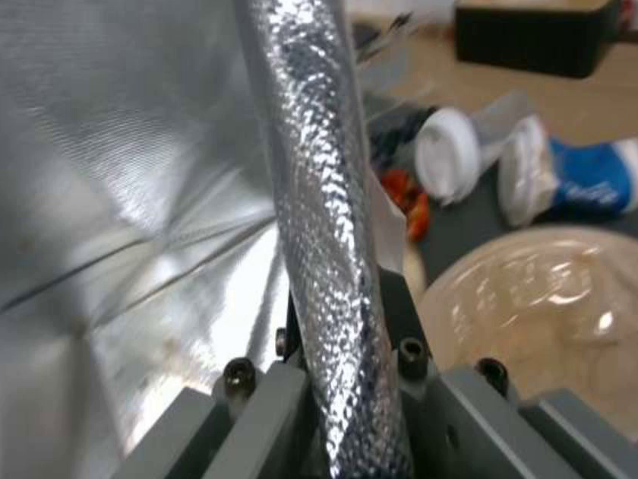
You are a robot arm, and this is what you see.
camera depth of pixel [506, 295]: 324 mm
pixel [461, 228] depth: 437 mm
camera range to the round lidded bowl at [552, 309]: 315 mm
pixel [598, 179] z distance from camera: 378 mm
